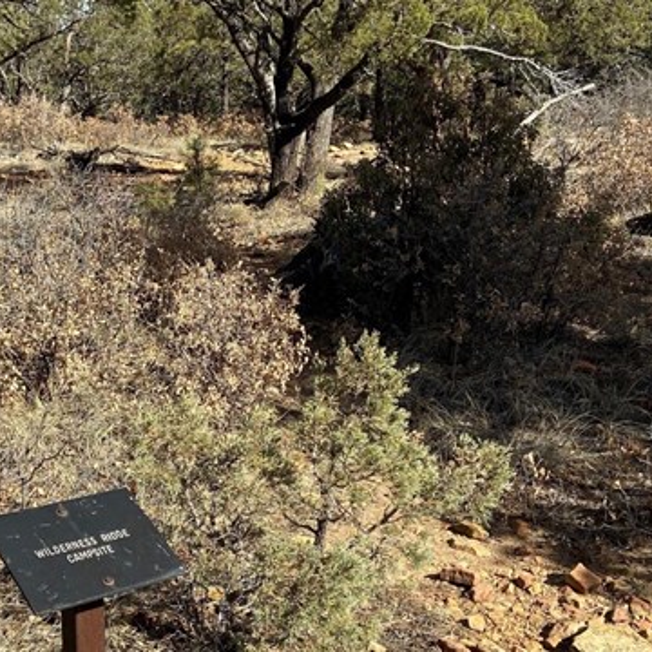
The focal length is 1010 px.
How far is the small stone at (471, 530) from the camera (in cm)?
451.2
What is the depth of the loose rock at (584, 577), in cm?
410.2
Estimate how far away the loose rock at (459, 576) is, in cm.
411.7
